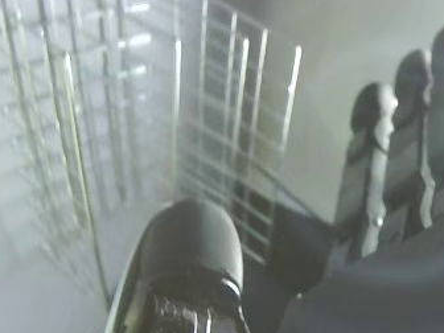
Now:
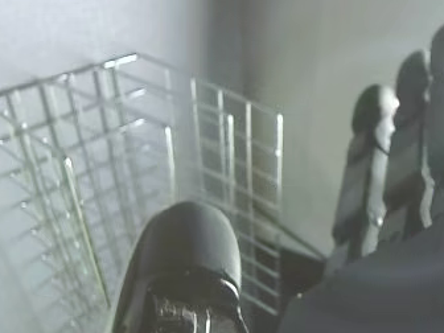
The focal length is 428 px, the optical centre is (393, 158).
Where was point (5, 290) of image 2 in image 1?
out of view
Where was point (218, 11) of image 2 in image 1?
out of view
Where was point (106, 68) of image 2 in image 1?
out of view
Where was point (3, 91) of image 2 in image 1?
out of view
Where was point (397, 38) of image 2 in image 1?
out of view
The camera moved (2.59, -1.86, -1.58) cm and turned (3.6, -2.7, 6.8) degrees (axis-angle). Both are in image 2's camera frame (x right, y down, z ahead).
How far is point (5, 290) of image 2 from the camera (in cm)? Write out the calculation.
Same point in image 1: out of view, so can't triangulate
Depth ≈ 33.2 cm
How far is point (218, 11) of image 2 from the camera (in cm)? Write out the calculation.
Same point in image 1: out of view, so can't triangulate
Depth ≈ 43.0 cm
